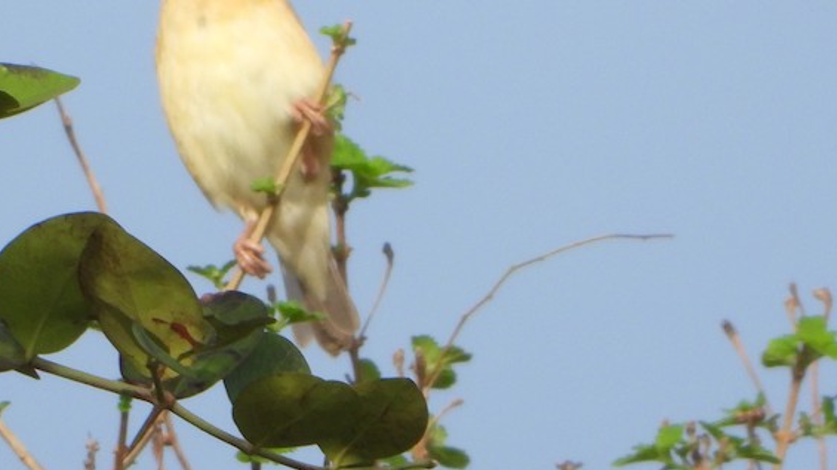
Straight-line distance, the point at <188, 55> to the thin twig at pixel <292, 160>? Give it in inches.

That's roughly 13.5 in.

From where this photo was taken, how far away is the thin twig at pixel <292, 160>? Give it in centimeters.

It's roughly 78.0 cm from the lens.

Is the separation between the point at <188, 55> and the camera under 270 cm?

Yes

